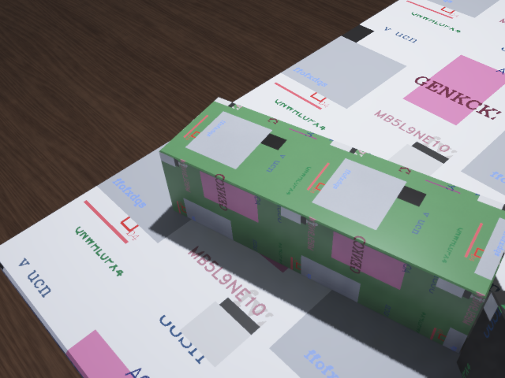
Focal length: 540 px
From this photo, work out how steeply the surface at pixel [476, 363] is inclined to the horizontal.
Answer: 90°
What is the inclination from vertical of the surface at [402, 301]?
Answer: 0°
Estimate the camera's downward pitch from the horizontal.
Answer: 47°
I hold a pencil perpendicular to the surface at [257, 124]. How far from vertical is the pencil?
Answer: 0°
